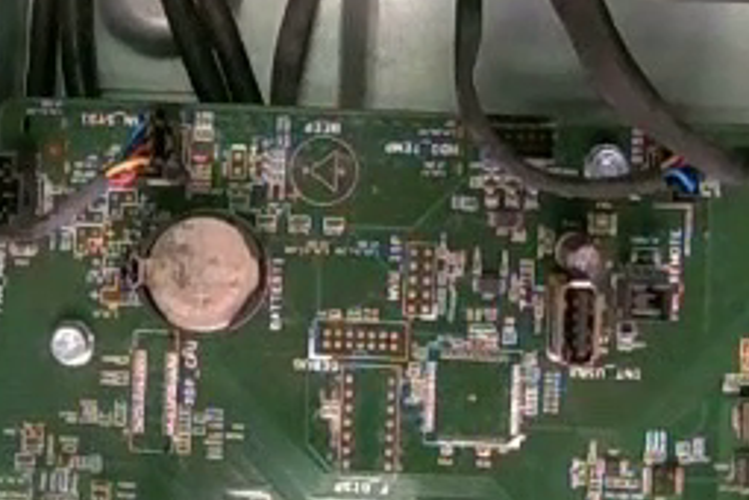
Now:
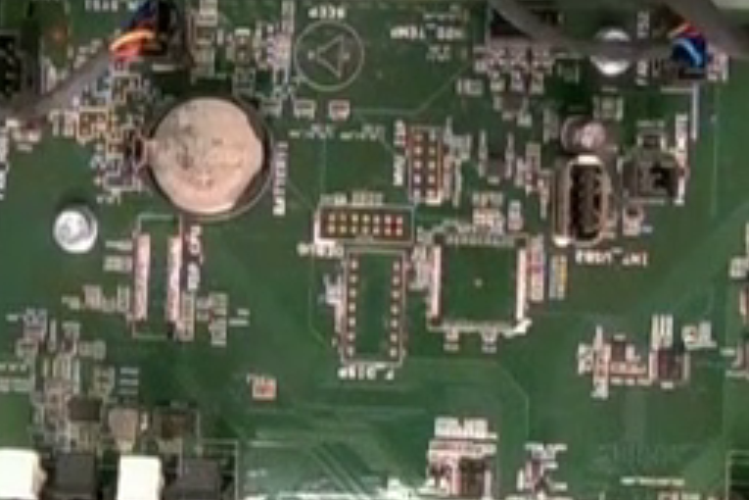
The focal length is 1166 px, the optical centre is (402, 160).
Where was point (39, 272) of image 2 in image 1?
[36, 385]
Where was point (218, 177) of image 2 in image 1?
[215, 296]
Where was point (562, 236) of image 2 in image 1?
[556, 354]
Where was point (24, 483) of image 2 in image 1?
out of view
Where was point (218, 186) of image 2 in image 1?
[214, 304]
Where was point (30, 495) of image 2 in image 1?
out of view
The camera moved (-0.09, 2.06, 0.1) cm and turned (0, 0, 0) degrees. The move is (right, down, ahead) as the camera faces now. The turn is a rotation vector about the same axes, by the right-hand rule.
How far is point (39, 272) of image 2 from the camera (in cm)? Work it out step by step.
In image 1: (36, 385)
Lens distortion: small
Corrected for the turn = (36, 385) rotated by (0, 0, 0) degrees = (36, 385)
Shift in y = 385 − 272 = 113 px
Pixels from centre = 385 − 160 = 225 px
Depth = (focal length × move down − pixels from centre × move ahead) ÷ shift = (1166 × 2.06 − 225 × 0.1) ÷ 113 = (2401.96 − 22.5) ÷ 113 = 2379.46 ÷ 113 = 21.1 cm
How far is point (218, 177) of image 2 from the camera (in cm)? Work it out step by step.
In image 1: (215, 296)
Lens distortion: small
Corrected for the turn = (215, 296) rotated by (0, 0, 0) degrees = (215, 296)
Shift in y = 296 − 177 = 119 px
Pixels from centre = 296 − 160 = 136 px
Depth = (focal length × move down − pixels from centre × move ahead) ÷ shift = (1166 × 2.06 − 136 × 0.1) ÷ 119 = (2401.96 − 13.6) ÷ 119 = 2388.36 ÷ 119 = 20.1 cm
